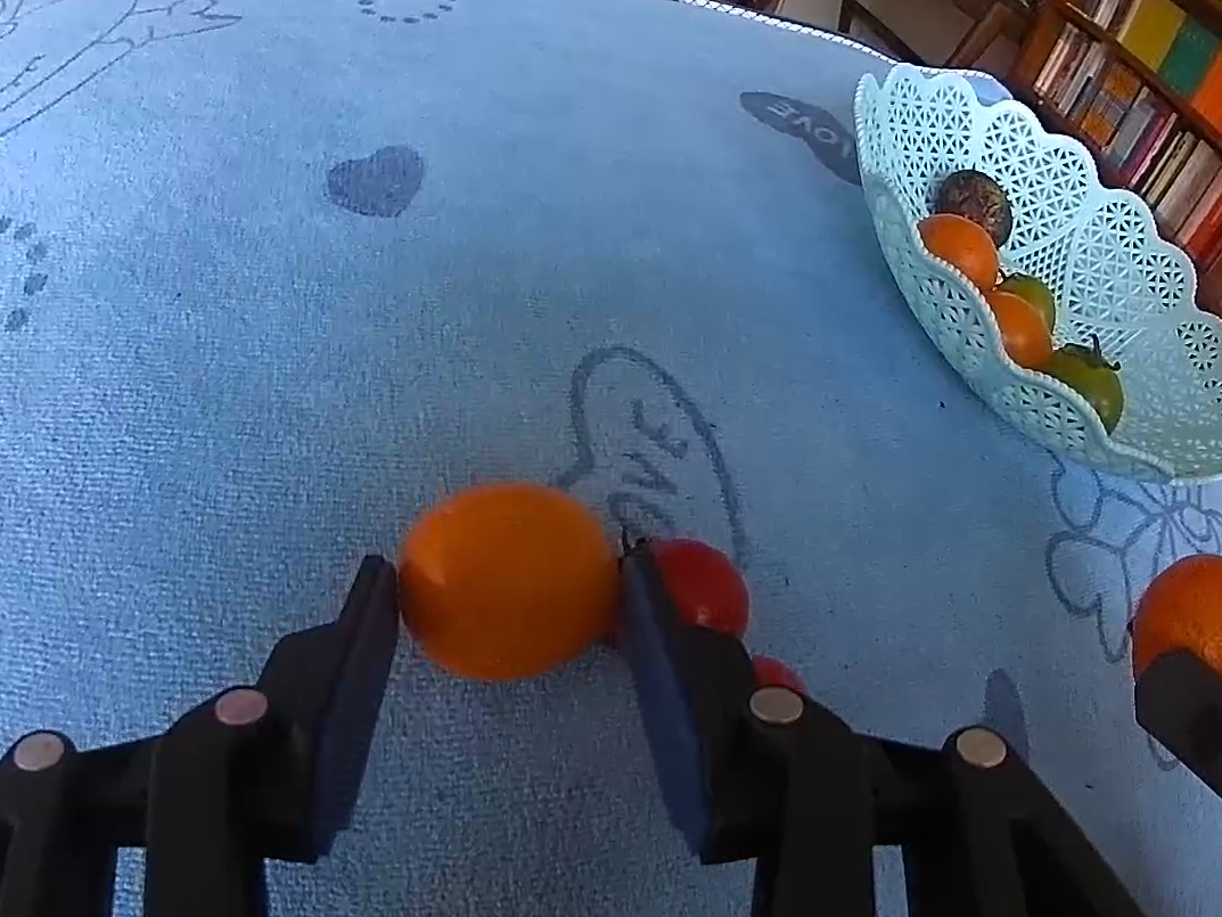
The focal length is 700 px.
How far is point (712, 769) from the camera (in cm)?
7.1
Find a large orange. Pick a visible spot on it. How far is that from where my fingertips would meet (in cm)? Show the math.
Where the fingertips would meet: at (507, 577), depth ≈ 13.1 cm
Large orange: at (506, 574), depth ≈ 11.6 cm
Ahead = object depth - fingertip depth = 11.6 - 13.1 = -1.5 cm
Right of the fingertips ≈ 0.0 cm
Down from the fingertips ≈ -0.4 cm
Distance = sqrt(ahead^2 + right^2 + down^2) = sqrt((-1.5)^2 + 0.0^2 + (-0.4)^2) = 1.6 cm
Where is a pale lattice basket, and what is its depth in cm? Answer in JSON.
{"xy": [1069, 204], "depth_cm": 26.2}
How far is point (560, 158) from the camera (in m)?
0.243
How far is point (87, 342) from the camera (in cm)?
15.6
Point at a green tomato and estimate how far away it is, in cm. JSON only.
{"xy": [1082, 368], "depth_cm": 16.7}
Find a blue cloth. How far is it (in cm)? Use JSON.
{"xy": [114, 302], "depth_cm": 16.5}
